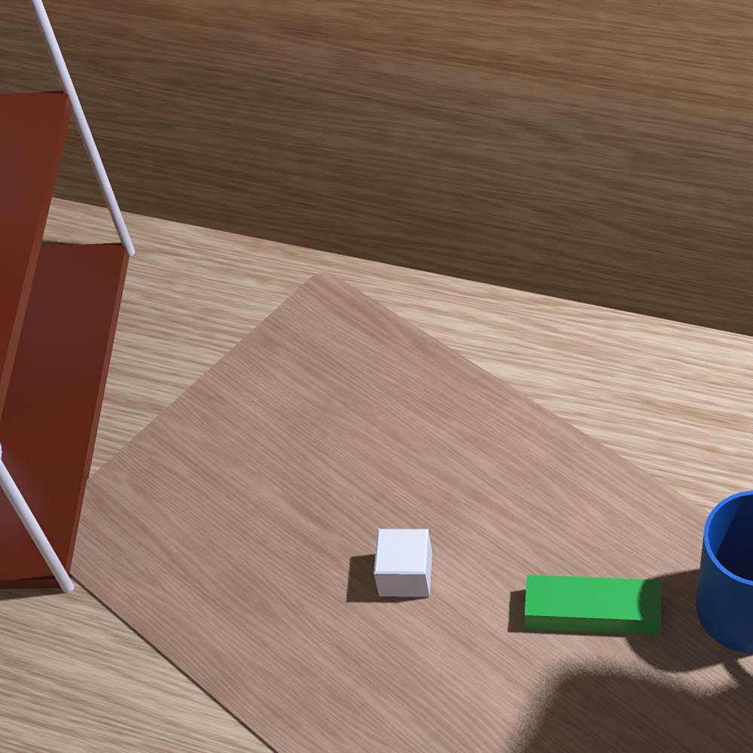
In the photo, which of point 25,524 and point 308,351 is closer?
point 25,524

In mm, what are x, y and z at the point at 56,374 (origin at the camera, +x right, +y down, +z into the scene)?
(-270, -2, 1273)

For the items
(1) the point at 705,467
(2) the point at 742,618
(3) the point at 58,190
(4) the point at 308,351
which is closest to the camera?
(2) the point at 742,618

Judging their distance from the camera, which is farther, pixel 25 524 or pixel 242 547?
pixel 242 547

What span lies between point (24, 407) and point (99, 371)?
0.07 metres

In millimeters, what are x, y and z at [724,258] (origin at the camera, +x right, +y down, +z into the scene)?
(328, -111, 1420)

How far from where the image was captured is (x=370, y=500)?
3.857ft

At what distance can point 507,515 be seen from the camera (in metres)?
1.15

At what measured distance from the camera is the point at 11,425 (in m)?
1.25

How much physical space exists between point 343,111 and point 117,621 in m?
0.56

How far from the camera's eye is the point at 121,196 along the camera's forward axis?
1.68m

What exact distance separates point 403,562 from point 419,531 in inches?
1.09

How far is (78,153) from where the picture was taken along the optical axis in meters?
1.64

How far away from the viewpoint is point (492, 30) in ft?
4.24

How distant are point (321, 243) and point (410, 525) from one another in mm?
535

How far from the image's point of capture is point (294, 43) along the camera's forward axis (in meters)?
1.39

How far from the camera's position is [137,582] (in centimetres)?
115.6
